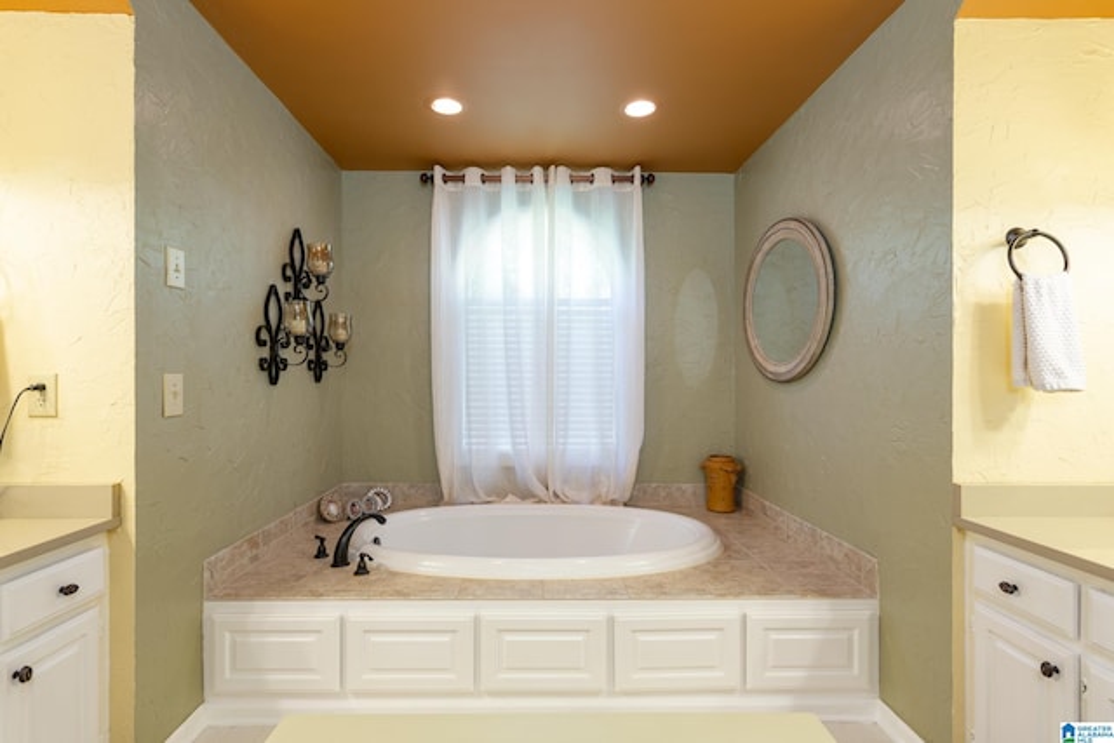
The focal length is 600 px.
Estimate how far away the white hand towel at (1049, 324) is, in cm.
153.1
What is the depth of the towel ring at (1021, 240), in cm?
160.3
